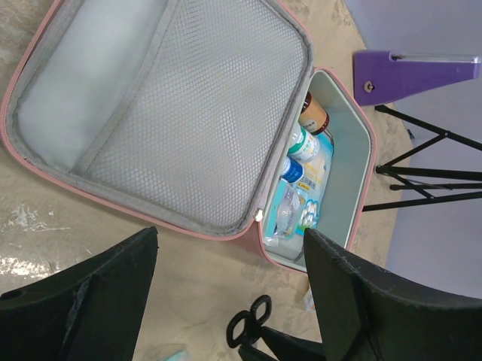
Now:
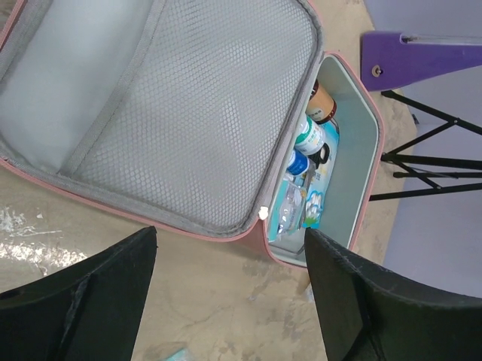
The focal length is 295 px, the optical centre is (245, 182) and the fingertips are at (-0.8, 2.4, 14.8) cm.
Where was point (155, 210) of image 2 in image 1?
[157, 209]
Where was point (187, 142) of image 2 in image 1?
[187, 147]
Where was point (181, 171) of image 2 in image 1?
[181, 173]
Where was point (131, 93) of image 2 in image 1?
[137, 101]
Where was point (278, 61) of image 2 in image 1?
[271, 75]
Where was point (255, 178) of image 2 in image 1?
[251, 182]
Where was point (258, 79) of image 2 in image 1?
[253, 91]
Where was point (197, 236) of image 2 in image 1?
[196, 234]
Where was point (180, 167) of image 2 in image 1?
[180, 169]
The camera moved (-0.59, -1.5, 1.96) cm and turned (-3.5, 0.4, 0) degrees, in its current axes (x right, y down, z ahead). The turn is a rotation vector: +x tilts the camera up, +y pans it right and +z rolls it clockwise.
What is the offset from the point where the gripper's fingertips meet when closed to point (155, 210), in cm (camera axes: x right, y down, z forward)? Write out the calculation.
Match in image 1: (157, 209)
Lens distortion: small
Corrected for the turn = (157, 209) rotated by (3.5, -0.4, 0) degrees = (155, 191)
Parallax in y = 191 - 210 = -19 px
Pixels from centre = 191 - 182 = 9 px
Depth = (focal length · move down - pixels from centre · move ahead) / parallax = (295 · (-1.5) - 9 · 1.96) / (-19) = (-442.5 - 17.64) / (-19) = -460.14 / (-19) = 24.2 cm
Right of the camera = (x - centre x) · depth / focal length = (155 - 245) · 24.2 / 295 = -7.4 cm
Down from the camera = (y - centre y) · depth / focal length = (210 - 182) · 24.2 / 295 = 2.3 cm
From the fingertips = (right, down, depth) - fingertips = (-7.4, 2.3, 24.2) - (-0.8, 2.4, 14.8) = (-6.6, -0.1, 9.4) cm
Between the fingers? no
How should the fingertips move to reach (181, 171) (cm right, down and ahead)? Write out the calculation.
Match in image 1: (181, 173)
Lens distortion: small
Corrected for the turn = (181, 173) rotated by (3.5, -0.4, 0) degrees = (179, 155)
Parallax in y = 155 - 171 = -16 px
Pixels from centre = 155 - 182 = -27 px
Depth = (focal length · move down - pixels from centre · move ahead) / parallax = (295 · (-1.5) - (-27) · 1.96) / (-16) = (-442.5 - (-52.92)) / (-16) = -389.58 / (-16) = 24.3 cm
Right of the camera = (x - centre x) · depth / focal length = (181 - 245) · 24.3 / 295 = -5.3 cm
Down from the camera = (y - centre y) · depth / focal length = (171 - 182) · 24.3 / 295 = -0.9 cm
From the fingertips = (right, down, depth) - fingertips = (-5.3, -0.9, 24.3) - (-0.8, 2.4, 14.8) = (-4.5, -3.3, 9.5) cm
Between the fingers? no
